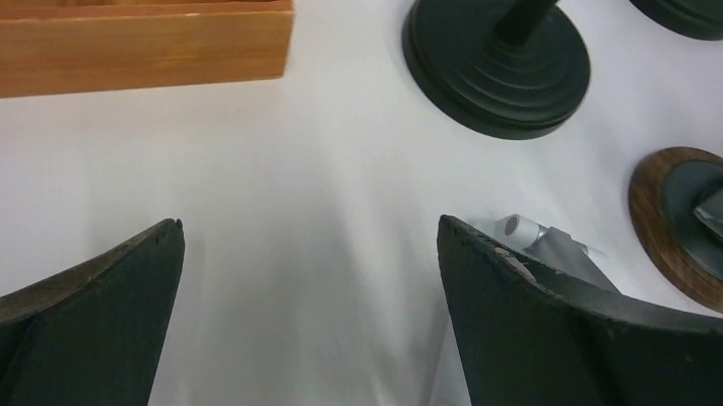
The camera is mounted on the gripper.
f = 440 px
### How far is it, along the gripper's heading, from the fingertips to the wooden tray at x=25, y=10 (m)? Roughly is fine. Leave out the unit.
0.07

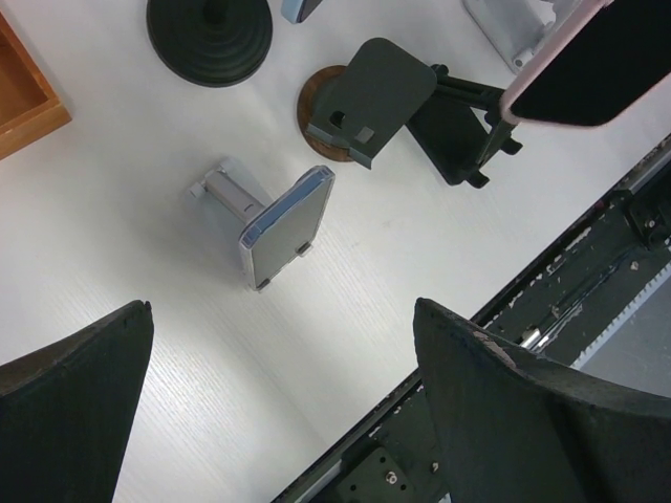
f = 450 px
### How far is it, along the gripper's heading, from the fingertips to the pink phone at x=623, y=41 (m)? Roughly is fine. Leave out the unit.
0.15

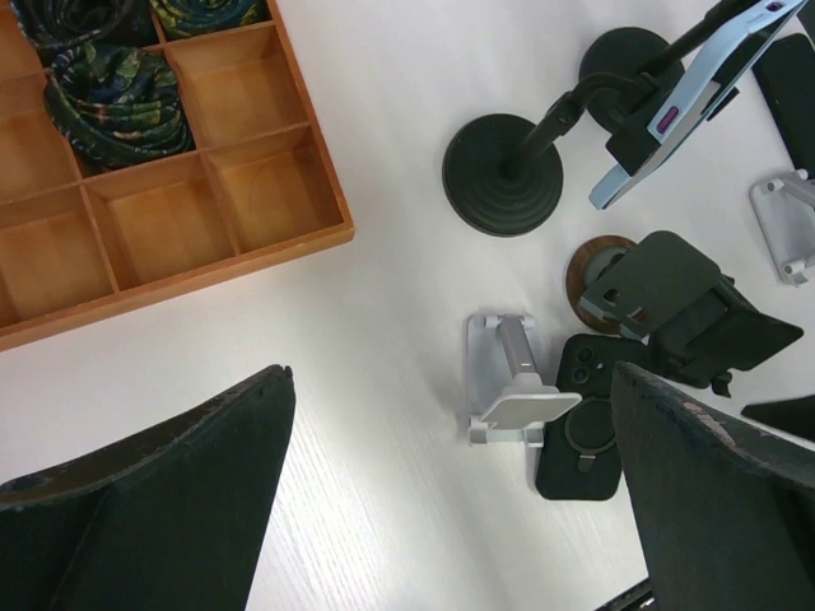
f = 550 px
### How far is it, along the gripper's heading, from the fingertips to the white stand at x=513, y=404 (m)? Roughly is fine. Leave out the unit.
0.12

